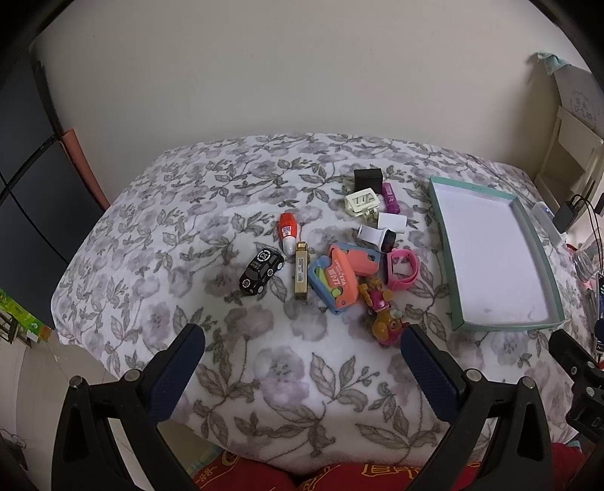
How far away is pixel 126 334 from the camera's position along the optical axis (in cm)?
28.2

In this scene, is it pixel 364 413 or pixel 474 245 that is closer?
pixel 364 413

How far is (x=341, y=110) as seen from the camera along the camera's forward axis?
529 millimetres

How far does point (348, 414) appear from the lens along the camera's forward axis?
0.20 m

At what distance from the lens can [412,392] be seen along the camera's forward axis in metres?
0.20

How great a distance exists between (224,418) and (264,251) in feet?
0.73

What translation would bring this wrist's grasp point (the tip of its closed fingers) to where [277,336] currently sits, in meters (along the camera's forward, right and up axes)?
(0.137, -0.028, -0.057)

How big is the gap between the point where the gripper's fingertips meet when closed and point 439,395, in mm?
85

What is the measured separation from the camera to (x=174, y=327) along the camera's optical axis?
285mm

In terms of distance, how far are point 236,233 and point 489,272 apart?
41.7cm

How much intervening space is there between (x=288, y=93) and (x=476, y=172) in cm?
53.9

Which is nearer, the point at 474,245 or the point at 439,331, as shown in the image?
the point at 439,331

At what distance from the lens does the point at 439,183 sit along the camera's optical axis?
0.38m

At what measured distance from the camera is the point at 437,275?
0.946 feet

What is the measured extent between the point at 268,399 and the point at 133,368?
0.21 meters

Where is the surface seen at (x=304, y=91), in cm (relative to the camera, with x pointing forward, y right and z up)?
(51.2, 0.8, 45.7)

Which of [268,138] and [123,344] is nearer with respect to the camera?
[123,344]

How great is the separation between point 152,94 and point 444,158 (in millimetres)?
987

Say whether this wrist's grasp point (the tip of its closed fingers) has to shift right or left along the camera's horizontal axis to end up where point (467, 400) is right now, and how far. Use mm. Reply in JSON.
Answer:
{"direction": "right", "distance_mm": 54}

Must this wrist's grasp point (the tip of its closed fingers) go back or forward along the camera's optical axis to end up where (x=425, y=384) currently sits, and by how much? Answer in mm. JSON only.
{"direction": "back", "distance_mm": 51}

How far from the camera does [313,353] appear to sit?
25.0 centimetres

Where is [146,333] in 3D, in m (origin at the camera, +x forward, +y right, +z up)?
(0.283, -0.234, -0.111)

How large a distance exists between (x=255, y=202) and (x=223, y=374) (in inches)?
11.82

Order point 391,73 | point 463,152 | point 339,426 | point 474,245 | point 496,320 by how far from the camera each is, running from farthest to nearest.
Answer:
point 463,152 > point 391,73 > point 474,245 > point 496,320 > point 339,426

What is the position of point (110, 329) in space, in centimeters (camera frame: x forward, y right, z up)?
(28.9, -33.1, -12.2)

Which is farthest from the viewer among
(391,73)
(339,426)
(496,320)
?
(391,73)

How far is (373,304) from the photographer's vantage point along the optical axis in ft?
0.82
